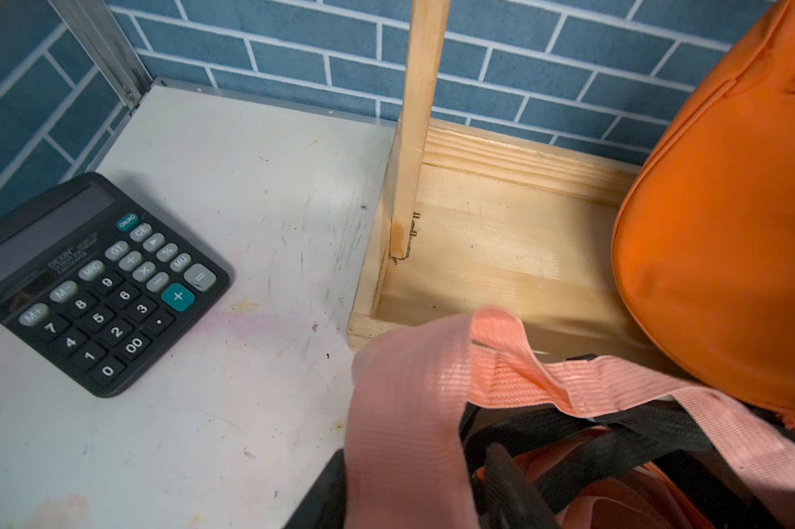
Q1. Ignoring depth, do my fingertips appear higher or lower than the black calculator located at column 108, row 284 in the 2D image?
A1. Lower.

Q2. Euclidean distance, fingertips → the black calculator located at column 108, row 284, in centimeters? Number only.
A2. 28.5

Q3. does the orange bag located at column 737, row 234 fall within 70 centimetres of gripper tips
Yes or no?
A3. Yes.

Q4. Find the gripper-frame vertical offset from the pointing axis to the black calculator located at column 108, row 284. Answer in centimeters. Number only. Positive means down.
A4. 2.1

